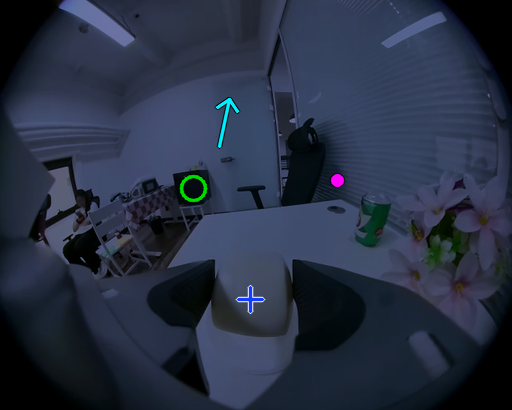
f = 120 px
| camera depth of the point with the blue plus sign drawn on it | 2.7 inches. |
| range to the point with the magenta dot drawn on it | 22.7 inches. |
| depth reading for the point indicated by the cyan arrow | 60.8 inches. |
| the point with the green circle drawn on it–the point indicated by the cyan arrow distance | 59.5 inches. |
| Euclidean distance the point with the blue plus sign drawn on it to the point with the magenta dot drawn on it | 27.5 inches. |
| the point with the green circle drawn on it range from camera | 64.5 inches. |
